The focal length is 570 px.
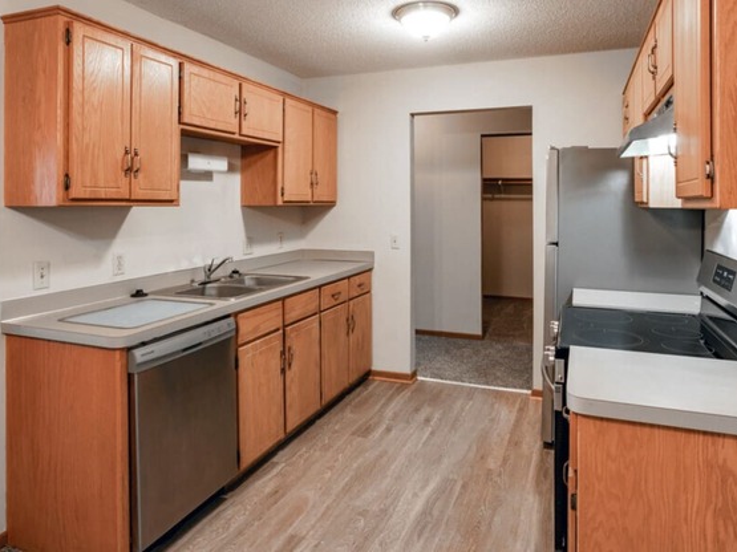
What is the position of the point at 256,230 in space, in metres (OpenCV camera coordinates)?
(-0.79, -0.32, 4.00)

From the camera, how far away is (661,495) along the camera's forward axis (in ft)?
4.34

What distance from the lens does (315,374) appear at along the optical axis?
3.52 m

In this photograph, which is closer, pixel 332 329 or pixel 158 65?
pixel 158 65

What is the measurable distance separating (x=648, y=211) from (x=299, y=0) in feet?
6.75

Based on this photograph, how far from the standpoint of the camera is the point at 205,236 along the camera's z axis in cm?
344

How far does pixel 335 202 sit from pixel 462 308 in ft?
6.70

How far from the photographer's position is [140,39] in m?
2.45

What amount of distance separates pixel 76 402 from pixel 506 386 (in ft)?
10.3

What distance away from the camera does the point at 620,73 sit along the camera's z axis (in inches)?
149

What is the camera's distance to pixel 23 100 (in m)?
2.14

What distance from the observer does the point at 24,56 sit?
6.99ft

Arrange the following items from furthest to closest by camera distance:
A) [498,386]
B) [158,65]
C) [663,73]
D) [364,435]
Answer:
[498,386] > [364,435] > [158,65] > [663,73]

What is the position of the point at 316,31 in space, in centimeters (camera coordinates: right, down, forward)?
(-30, -142, 331)

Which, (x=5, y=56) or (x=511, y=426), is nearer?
(x=5, y=56)

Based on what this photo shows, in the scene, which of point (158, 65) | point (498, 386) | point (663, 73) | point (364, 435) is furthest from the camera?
point (498, 386)

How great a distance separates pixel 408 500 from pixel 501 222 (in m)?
5.93

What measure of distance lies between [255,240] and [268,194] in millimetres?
422

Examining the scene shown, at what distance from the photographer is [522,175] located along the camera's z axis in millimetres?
7666

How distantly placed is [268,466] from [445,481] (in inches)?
36.1

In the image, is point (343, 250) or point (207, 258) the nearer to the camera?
point (207, 258)

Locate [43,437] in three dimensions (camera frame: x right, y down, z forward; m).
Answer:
(-1.24, 0.61, 2.14)

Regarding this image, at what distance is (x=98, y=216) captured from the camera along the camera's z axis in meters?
2.65
